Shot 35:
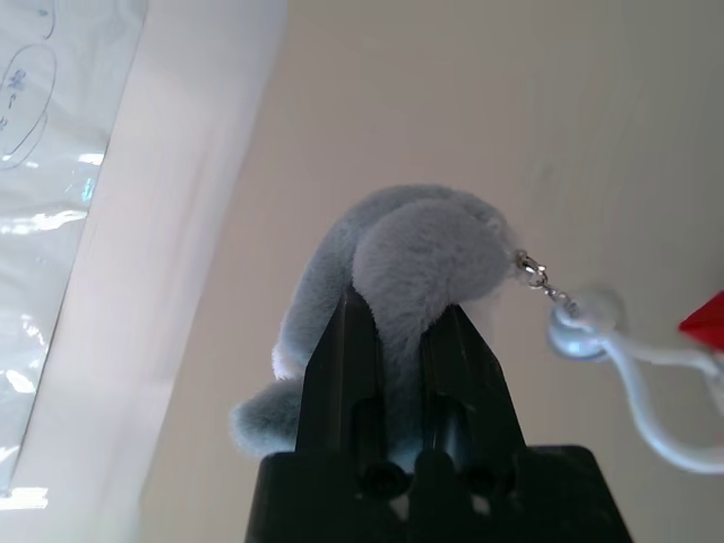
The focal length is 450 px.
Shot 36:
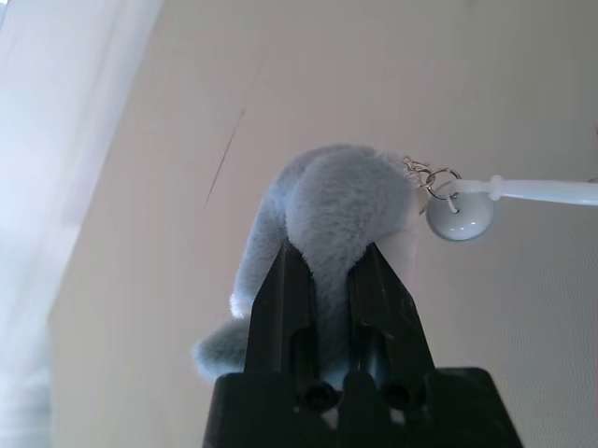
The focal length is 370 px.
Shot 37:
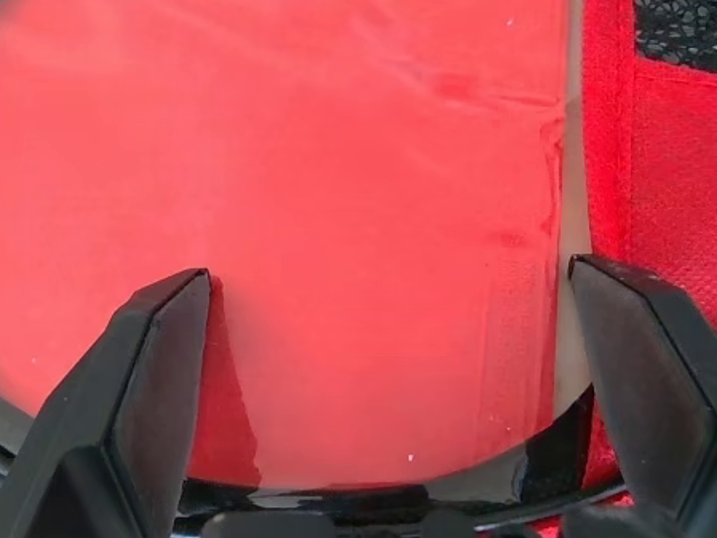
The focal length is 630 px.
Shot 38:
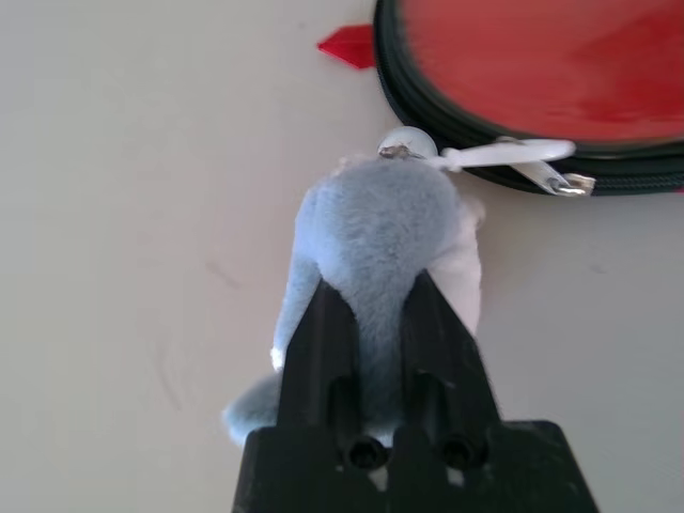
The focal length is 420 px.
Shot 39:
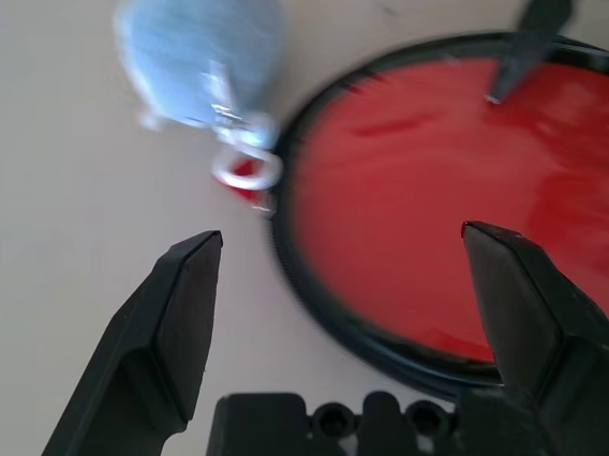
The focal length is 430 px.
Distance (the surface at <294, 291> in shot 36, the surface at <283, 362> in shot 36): 0.02 metres
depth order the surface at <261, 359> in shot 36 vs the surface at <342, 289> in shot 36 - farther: the surface at <342, 289> in shot 36
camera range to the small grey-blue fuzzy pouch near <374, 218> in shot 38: 0.11 metres
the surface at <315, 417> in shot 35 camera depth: 0.08 metres
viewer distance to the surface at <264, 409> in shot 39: 0.06 metres
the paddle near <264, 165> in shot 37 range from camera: 0.14 metres
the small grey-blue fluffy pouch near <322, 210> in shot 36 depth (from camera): 0.11 metres
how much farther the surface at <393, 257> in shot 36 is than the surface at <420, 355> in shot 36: 0.04 metres
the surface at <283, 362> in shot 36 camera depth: 0.08 metres
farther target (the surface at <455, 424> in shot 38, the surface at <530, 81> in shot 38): the surface at <530, 81> in shot 38
